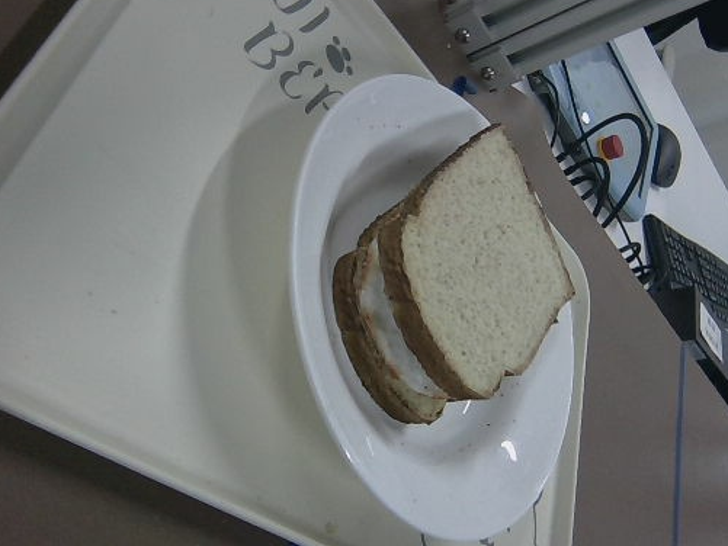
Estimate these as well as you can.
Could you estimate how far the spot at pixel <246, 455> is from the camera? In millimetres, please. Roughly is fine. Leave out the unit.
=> 264
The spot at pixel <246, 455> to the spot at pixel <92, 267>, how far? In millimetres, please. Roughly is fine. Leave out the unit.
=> 93
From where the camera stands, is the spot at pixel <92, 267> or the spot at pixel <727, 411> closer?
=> spot at pixel <92, 267>
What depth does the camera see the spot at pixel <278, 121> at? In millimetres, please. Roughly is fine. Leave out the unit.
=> 314
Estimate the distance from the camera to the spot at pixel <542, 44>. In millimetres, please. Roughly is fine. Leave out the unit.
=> 435
